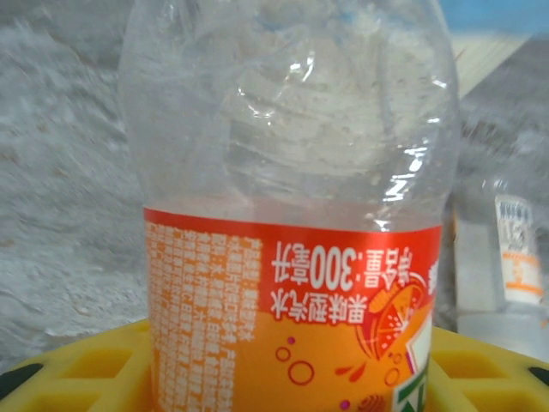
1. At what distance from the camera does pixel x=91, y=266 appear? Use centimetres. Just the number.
24.5
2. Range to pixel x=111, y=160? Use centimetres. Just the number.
28.0
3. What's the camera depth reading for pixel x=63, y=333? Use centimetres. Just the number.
22.5
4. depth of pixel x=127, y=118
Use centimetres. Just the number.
28.0
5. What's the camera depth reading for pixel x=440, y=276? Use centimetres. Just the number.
29.1
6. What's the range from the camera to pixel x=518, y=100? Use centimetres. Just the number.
40.2
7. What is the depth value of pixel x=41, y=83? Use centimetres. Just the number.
29.7
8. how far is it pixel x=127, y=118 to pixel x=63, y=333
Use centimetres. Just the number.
17.0
